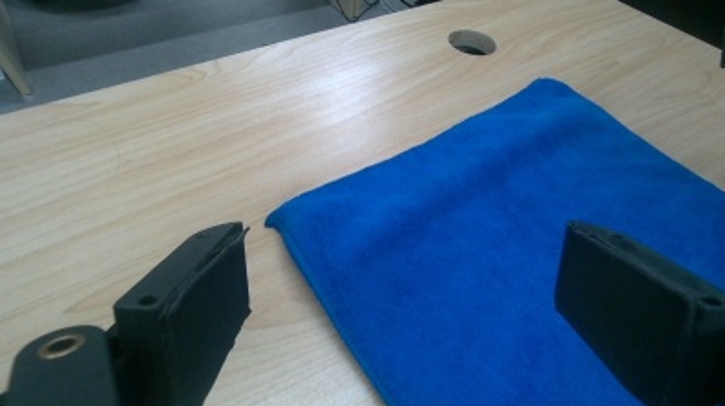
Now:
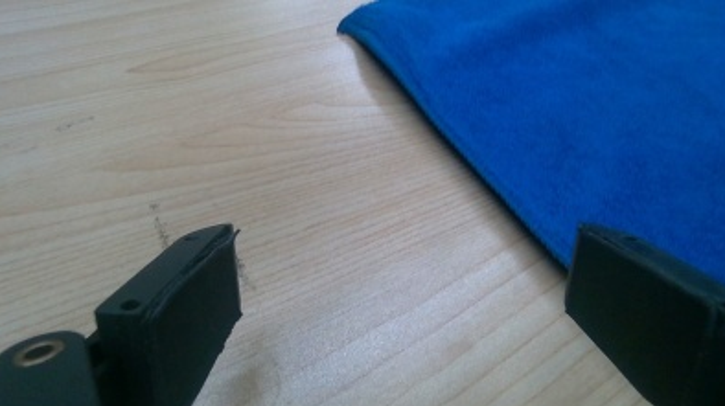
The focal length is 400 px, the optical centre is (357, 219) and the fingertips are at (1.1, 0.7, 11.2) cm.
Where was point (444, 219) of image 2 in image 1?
out of view
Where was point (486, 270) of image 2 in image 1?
out of view
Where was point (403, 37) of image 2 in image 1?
[322, 233]
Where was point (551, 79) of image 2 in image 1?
[458, 257]
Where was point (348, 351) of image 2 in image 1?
out of view
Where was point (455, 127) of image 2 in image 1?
[364, 336]
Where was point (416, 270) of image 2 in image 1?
out of view
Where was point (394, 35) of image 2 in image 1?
[313, 233]
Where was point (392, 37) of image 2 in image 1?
[311, 236]
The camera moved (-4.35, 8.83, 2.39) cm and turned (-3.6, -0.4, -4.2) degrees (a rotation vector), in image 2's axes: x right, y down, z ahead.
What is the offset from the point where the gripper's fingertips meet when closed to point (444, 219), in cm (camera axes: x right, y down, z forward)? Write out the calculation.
In image 1: out of view, so can't triangulate
Depth ~ 15.9 cm
Right of the camera = (x - centre x) * depth / focal length = (444 - 357) * 15.9 / 400 = 3.5 cm
Down from the camera = (y - centre y) * depth / focal length = (219 - 219) * 15.9 / 400 = 0.0 cm
From the fingertips = (right, down, depth) - fingertips = (3.5, 0.0, 15.9) - (1.1, 0.7, 11.2) = (2.4, -0.7, 4.7) cm
Would closing now pinch that exact spot? no
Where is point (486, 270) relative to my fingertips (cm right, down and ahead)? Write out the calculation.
In image 1: out of view, so can't triangulate
Depth ~ 14.9 cm
Right of the camera = (x - centre x) * depth / focal length = (486 - 357) * 14.9 / 400 = 4.8 cm
Down from the camera = (y - centre y) * depth / focal length = (270 - 219) * 14.9 / 400 = 1.9 cm
From the fingertips = (right, down, depth) - fingertips = (4.8, 1.9, 14.9) - (1.1, 0.7, 11.2) = (3.7, 1.2, 3.7) cm
Would closing now pinch that exact spot? no
